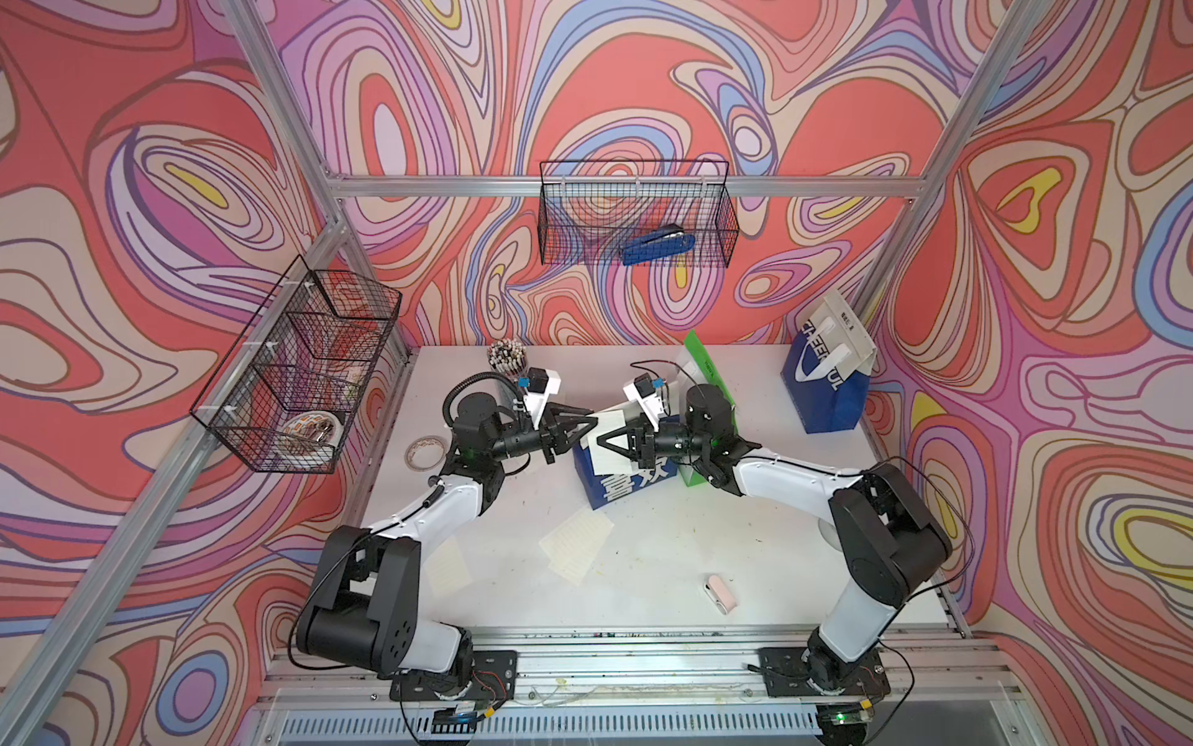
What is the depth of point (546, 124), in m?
0.85
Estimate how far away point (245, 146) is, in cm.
71.9
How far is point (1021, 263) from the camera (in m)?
0.72
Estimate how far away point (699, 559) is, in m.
0.88
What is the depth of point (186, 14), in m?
0.62
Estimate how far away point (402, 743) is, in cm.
69.8
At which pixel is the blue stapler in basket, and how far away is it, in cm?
(671, 239), 90.5 cm
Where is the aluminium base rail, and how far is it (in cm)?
(642, 685), 74.3 cm
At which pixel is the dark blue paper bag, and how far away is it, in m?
(821, 393), 0.958 m
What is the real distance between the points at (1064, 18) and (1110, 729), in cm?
99.2
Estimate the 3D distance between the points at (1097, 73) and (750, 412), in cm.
74.1
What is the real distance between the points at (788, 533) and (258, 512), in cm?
95.6
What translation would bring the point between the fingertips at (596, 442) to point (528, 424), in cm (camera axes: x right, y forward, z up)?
-10.9, -6.4, 3.7
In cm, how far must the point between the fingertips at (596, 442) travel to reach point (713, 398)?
21.8
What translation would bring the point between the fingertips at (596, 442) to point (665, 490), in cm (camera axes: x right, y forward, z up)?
14.1, 14.7, -11.5
